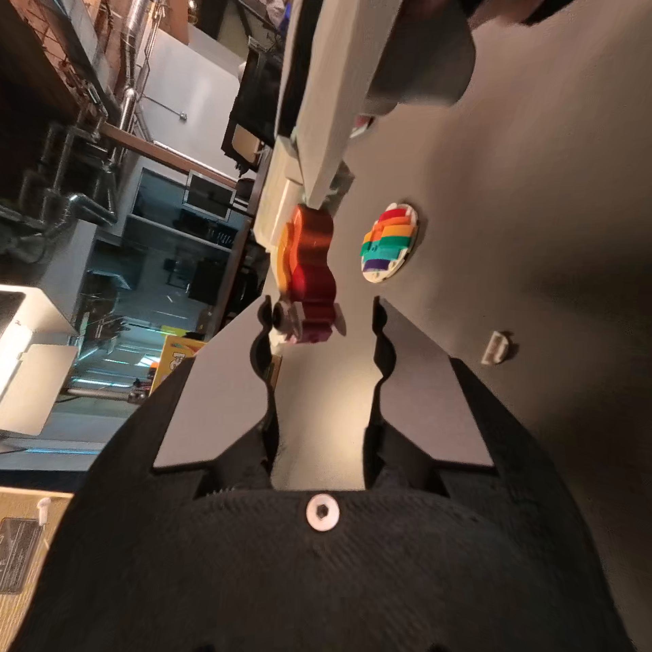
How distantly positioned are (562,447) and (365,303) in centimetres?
15.6

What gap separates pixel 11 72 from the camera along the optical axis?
2.853 m

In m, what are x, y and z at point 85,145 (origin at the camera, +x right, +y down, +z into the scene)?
(-3.479, -2.609, 3.961)

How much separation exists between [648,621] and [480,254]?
137 millimetres

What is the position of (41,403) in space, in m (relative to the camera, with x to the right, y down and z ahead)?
(-0.545, 0.149, 0.524)

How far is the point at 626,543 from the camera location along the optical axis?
0.079 m

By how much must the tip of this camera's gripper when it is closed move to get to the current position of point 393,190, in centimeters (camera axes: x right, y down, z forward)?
(5.8, -10.2, 8.4)

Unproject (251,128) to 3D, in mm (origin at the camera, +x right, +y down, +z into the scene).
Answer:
(-473, -1247, 1727)

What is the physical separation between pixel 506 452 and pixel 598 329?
68mm

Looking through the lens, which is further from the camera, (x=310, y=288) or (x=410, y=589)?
(x=310, y=288)

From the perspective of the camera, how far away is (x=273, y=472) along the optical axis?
30.6 cm

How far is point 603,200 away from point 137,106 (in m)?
6.330

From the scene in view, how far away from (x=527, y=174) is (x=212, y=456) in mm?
176

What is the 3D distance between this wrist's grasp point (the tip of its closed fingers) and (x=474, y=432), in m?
0.100

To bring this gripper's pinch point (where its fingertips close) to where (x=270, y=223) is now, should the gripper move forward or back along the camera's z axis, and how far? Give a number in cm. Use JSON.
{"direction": "back", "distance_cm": 2.6}

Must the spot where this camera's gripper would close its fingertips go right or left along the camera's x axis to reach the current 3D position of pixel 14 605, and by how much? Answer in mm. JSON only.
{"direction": "left", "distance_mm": 320}

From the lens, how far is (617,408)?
3.43 inches

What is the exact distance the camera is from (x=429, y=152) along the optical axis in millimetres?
205

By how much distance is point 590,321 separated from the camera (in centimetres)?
9.8

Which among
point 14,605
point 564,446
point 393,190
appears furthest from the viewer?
point 14,605

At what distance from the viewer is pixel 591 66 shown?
119 millimetres

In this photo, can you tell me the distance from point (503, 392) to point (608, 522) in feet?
0.157

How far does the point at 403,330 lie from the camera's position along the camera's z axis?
0.348 feet

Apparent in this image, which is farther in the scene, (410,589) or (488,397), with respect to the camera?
(488,397)

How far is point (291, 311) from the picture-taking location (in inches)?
4.61

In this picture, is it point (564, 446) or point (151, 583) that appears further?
point (564, 446)

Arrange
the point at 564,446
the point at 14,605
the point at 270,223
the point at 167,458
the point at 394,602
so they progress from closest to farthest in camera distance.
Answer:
the point at 394,602 < the point at 167,458 < the point at 564,446 < the point at 270,223 < the point at 14,605
